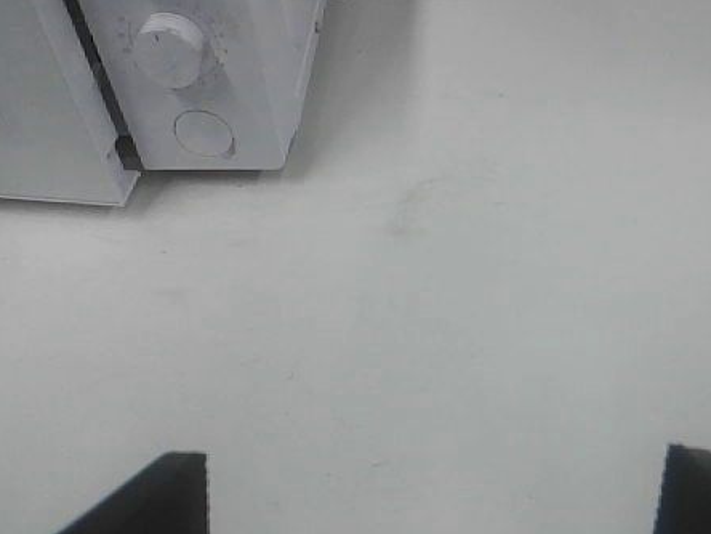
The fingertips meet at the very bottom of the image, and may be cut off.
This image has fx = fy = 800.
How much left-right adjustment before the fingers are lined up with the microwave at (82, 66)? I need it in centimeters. 19.6 cm to the left
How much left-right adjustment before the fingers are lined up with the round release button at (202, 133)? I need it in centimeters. 13.5 cm to the left
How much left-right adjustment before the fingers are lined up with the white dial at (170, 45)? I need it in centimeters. 13.4 cm to the left
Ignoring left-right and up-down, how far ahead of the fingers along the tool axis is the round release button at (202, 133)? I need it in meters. 0.406 m
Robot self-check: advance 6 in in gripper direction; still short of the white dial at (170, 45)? yes
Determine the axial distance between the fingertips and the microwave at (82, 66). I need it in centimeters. 39.1 cm
